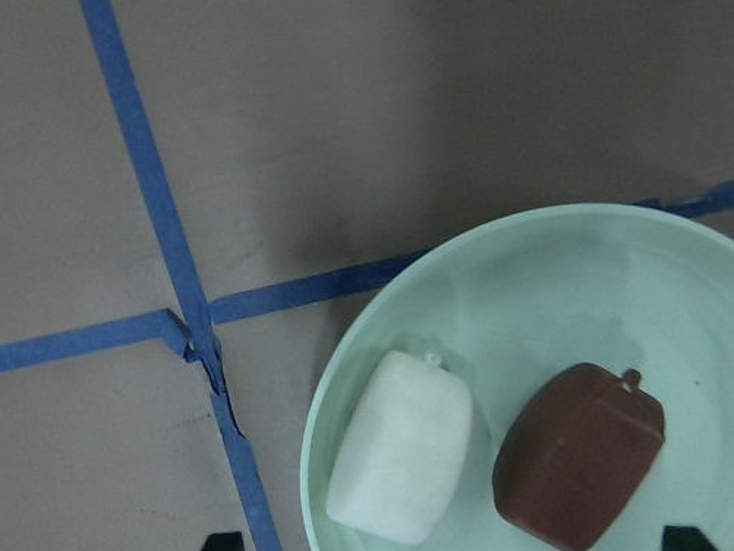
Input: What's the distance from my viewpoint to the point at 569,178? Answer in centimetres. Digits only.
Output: 24
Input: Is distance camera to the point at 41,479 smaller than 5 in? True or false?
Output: False
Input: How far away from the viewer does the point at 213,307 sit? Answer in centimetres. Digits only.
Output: 25
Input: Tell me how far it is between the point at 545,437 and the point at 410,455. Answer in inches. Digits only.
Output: 2
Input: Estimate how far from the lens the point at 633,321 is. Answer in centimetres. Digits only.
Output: 25
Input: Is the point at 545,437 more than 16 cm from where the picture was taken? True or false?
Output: True
